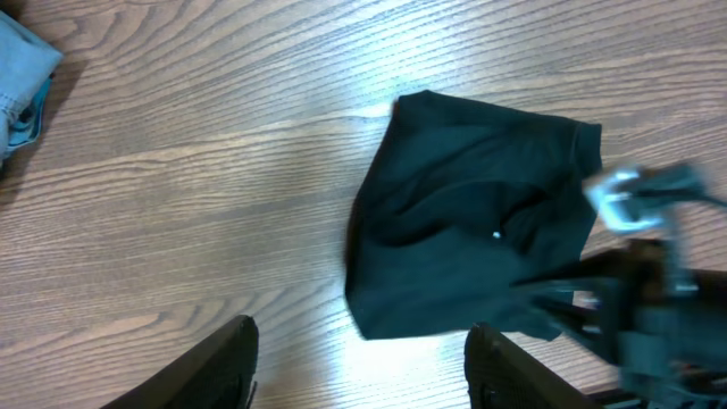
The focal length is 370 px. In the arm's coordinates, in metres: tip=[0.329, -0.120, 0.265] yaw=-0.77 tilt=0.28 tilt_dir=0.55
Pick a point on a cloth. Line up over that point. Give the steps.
Cloth: at (28, 57)
Where the gripper would land: (344, 187)
Gap right in the image: about -0.237 m
Gap up in the image: about 0.107 m
Image right, in the arm's axes = (cos(yaw), sin(yaw)) = (cos(-0.77), sin(-0.77)) = (0.718, -0.696)
Image up, in the arm's axes = (-sin(yaw), cos(yaw)) = (0.696, 0.718)
Move = gap right * image right + gap up * image up = -0.237 * (0.718, -0.696) + 0.107 * (0.696, 0.718) = (-0.096, 0.242) m
Target = tip + move = (0.329, -0.120) + (-0.096, 0.242) = (0.233, 0.122) m
Length of the move = sqrt((-0.096)^2 + 0.242^2) = 0.260 m
Lined up to begin with (within 0.02 m)? 0.260 >= 0.02, so no
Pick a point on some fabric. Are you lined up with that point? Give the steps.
Fabric: at (473, 215)
Where the gripper would land: (344, 187)
Gap right in the image: about 0.129 m
Gap up in the image: about -0.028 m
Image right, in the arm's axes = (cos(yaw), sin(yaw)) = (cos(-0.77), sin(-0.77)) = (0.718, -0.696)
Image up, in the arm's axes = (-sin(yaw), cos(yaw)) = (0.696, 0.718)
Move = gap right * image right + gap up * image up = 0.129 * (0.718, -0.696) + (-0.028) * (0.696, 0.718) = (0.073, -0.110) m
Target = tip + move = (0.329, -0.120) + (0.073, -0.110) = (0.402, -0.230) m
Length of the move = sqrt(0.073^2 + (-0.110)^2) = 0.132 m
Lined up (within 0.02 m)? 0.132 >= 0.02, so no
